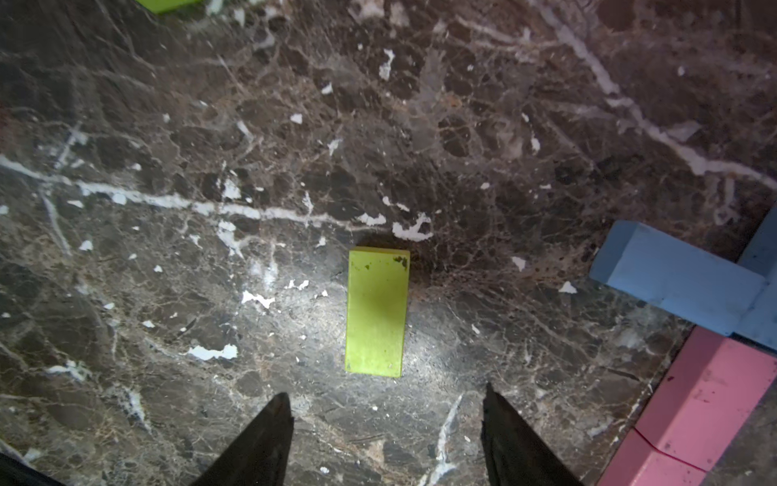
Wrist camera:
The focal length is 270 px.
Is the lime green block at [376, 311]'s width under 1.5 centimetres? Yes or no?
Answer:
No.
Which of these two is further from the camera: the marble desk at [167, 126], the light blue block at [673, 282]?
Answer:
The marble desk.
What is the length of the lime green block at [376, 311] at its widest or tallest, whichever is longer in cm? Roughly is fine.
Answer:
~6 centimetres.
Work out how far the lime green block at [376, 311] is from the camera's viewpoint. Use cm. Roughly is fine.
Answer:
~13 centimetres.
